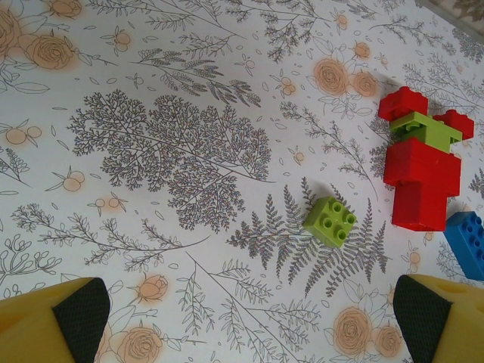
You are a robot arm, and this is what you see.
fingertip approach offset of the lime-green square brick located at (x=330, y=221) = 13 cm
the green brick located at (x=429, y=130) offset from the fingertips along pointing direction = 21 cm
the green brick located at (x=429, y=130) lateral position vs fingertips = Right: 17 cm
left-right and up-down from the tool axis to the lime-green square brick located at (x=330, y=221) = Right: 7 cm, down: 6 cm
